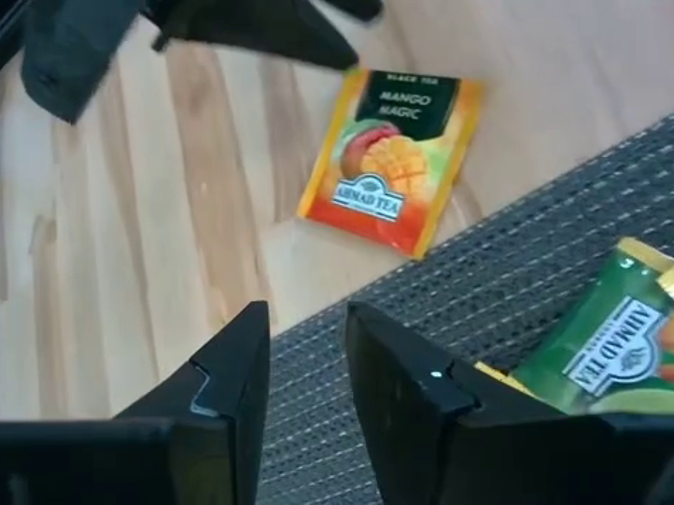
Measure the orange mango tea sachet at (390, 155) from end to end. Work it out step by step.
True size ≈ 7.4 cm
Edge pixels: (361, 237), (419, 75)
Apparent size = √((419 - 361)² + (237 - 75)²) = 172 px
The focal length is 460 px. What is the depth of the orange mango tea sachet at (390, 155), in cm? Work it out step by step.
Distance = focal length × true size / apparent size = 460 × 7.4 / 172 = 19.8 cm
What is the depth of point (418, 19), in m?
0.21
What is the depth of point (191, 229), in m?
0.27
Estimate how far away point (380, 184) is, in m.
0.20
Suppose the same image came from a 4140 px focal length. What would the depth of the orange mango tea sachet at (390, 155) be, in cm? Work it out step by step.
Distance = focal length × true size / apparent size = 4140 × 7.4 / 172 = 178.1 cm
